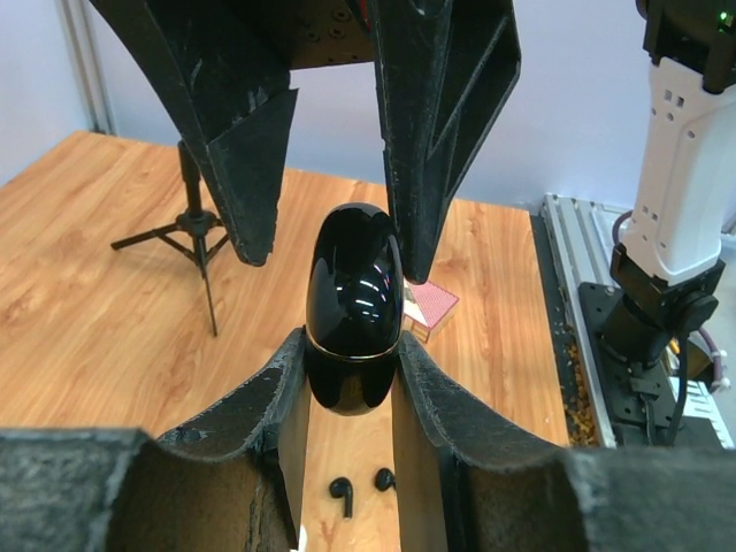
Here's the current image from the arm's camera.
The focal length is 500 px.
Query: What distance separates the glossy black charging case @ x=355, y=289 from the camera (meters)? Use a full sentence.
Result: Relative to the camera, the glossy black charging case @ x=355, y=289 sits at a depth of 0.113 m.
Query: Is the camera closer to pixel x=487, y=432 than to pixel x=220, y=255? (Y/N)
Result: Y
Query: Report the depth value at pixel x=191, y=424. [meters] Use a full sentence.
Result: The camera depth at pixel x=191, y=424 is 0.081 m.
